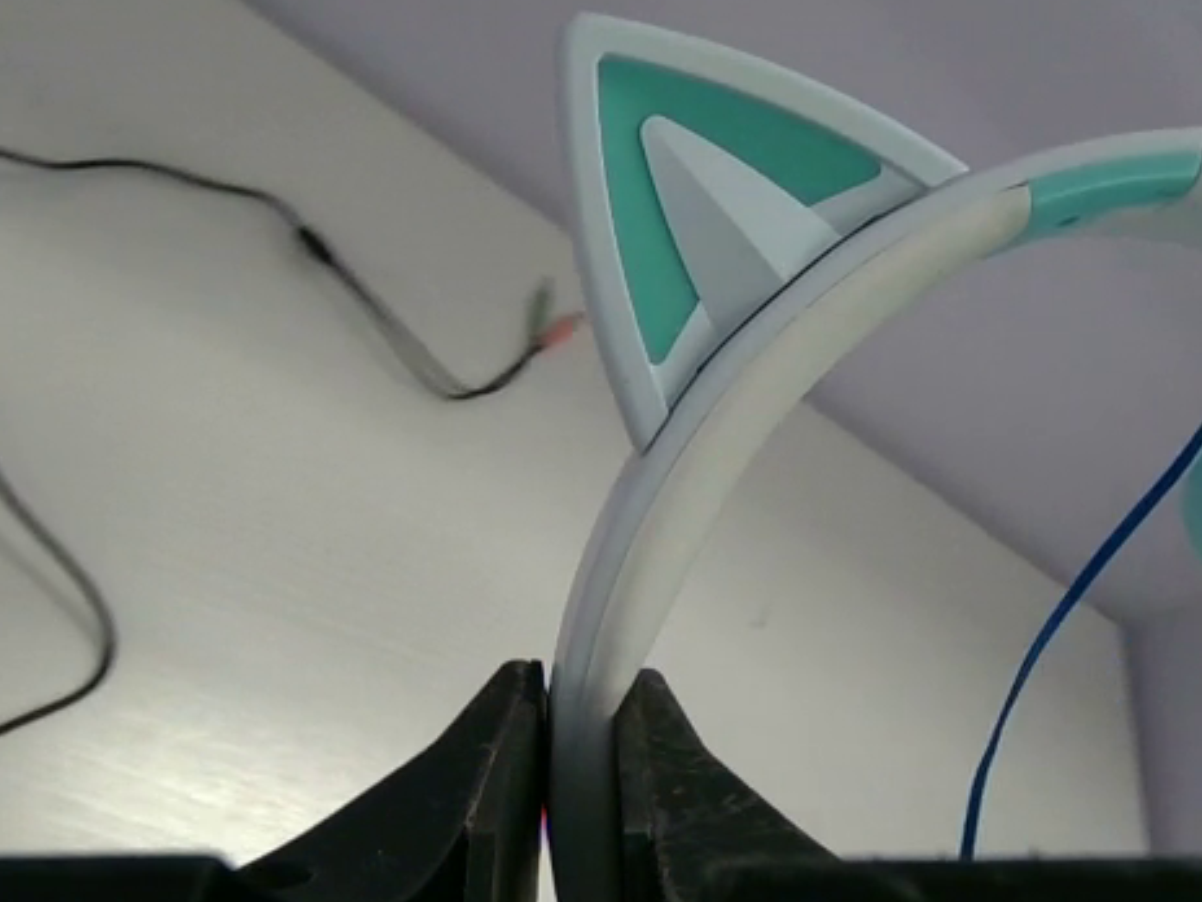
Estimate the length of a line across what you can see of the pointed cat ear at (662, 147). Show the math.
Actual span ~ 3.9 cm
Endpoints: (567, 37), (783, 286)
Span in the image = sqrt((783 - 567)**2 + (286 - 37)**2) = 330 px
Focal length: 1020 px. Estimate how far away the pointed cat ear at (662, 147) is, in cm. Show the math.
Depth = focal length * actual span / span in the image = 1020 * 3.9 / 330 = 12.1 cm
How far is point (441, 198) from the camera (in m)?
0.557
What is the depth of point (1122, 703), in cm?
87.6
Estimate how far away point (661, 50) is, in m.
0.121
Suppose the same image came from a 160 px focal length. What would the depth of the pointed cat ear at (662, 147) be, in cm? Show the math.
Depth = focal length * actual span / span in the image = 160 * 3.9 / 330 = 1.9 cm
